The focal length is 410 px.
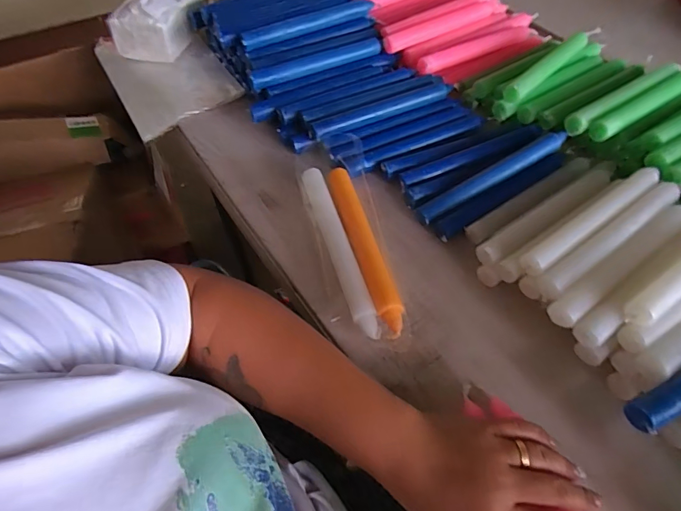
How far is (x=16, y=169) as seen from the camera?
0.740 meters

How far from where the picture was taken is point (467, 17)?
0.623 meters

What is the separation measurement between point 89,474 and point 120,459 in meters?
0.014

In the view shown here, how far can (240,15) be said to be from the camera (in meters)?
0.573

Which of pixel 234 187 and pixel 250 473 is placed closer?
pixel 250 473

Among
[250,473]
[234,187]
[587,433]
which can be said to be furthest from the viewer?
[234,187]

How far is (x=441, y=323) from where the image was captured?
1.290 ft

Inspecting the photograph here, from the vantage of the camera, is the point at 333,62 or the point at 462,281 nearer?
the point at 462,281

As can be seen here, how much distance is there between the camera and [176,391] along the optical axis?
0.254 meters

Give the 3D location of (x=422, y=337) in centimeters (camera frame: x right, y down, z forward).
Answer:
(7.6, 7.6, 38.3)

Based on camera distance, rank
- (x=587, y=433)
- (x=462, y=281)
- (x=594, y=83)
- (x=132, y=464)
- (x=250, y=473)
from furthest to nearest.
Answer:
(x=594, y=83) → (x=462, y=281) → (x=587, y=433) → (x=250, y=473) → (x=132, y=464)

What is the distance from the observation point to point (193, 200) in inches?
54.19

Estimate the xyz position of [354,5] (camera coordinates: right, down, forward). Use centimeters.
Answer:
(2.0, -36.5, 60.4)

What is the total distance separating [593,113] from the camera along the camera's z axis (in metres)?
0.477

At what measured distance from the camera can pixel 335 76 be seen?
55.5 cm

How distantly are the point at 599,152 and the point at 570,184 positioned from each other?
93 millimetres

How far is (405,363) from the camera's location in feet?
1.209

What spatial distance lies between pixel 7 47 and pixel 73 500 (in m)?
2.204

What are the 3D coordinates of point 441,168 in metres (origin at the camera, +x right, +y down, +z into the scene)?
(0.116, -0.100, 0.479)

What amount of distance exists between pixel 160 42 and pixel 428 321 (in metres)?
0.549

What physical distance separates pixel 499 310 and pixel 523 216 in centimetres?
10.3

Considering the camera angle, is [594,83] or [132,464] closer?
[132,464]

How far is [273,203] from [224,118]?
0.186 m
